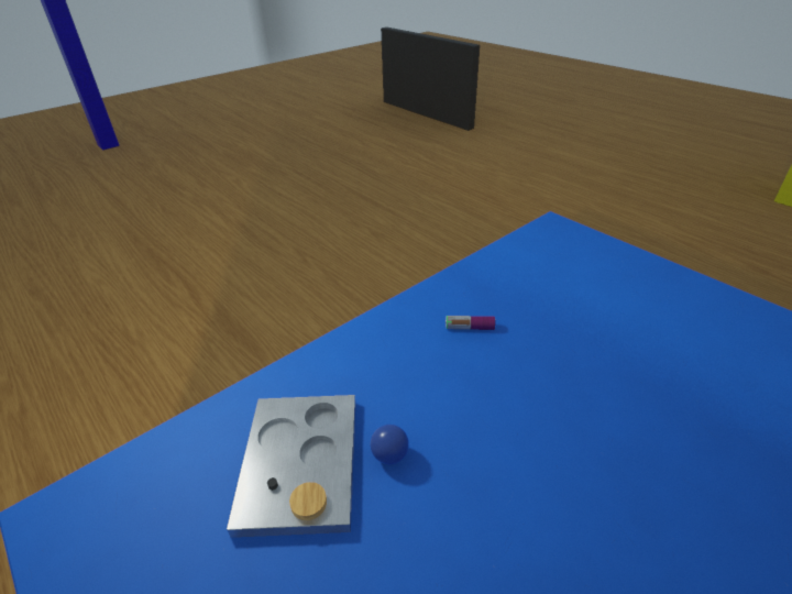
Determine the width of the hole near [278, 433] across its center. 4.3 cm.
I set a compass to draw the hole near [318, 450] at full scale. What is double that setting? 3.8 cm.
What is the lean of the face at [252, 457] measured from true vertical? 90°.
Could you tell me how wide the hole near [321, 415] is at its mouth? 3.7 cm.
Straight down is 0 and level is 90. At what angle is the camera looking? 52°.
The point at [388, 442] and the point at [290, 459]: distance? 10.3 cm.
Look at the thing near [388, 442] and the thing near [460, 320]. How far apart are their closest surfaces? 18.8 cm.
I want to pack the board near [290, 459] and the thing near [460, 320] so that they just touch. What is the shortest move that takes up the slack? 16.7 cm.
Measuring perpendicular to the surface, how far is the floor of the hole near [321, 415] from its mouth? 1.1 cm.
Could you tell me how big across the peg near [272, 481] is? 1.0 cm.
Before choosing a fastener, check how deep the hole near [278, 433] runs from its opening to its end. 0.5 cm.
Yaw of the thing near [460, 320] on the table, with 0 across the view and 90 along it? 3°.
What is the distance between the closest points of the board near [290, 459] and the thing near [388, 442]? 1.9 cm.
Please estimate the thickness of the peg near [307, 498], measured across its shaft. 3.4 cm.
